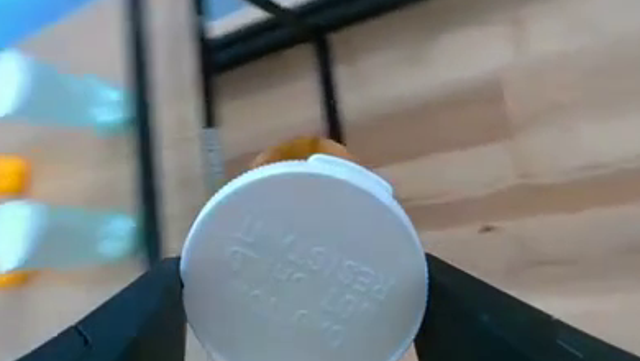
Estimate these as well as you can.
* **the spot at column 312, row 105 depth (from camera):** 14.6 inches.
* **the white cap at column 304, row 278 depth (from camera):** 3.8 inches.
* **the spot at column 440, row 330 depth (from camera):** 3.6 inches.
* **the spot at column 59, row 307 depth (from camera):** 10.1 inches.
* **the spot at column 562, row 355 depth (from camera):** 2.7 inches.
